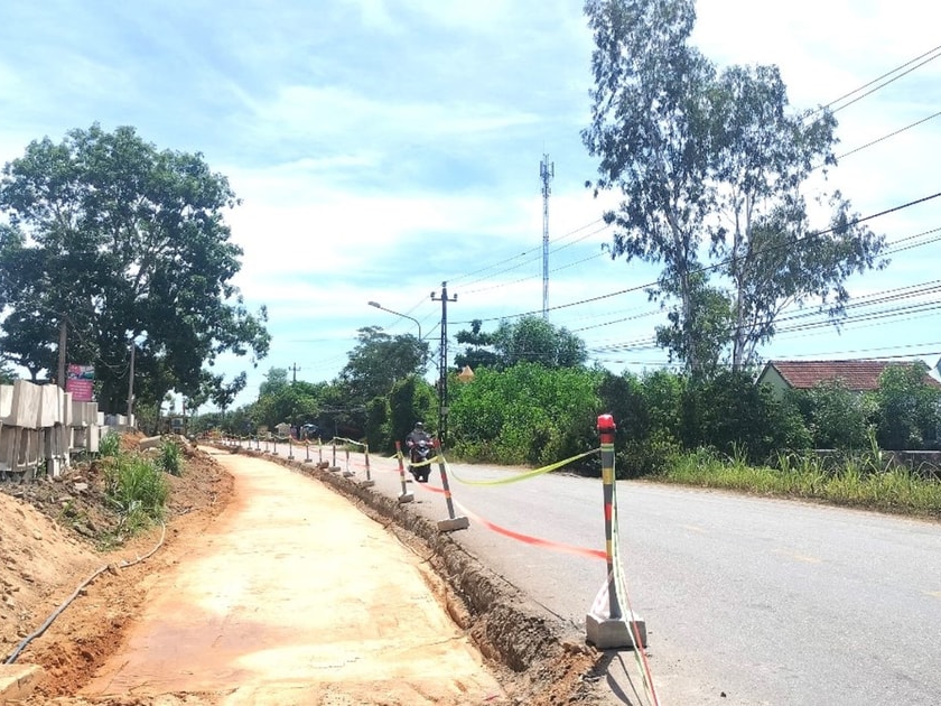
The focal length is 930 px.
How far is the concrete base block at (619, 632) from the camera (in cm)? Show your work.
Edge pixels: (585, 631), (647, 636)
Physical size: about 37.9 cm
Size in pixels = sqrt((647 - 585)^2 + (636 - 631)^2) = 62 px
Depth = focal length * physical size / size in pixels = 930 * 37.9 / 62 = 568.5 cm
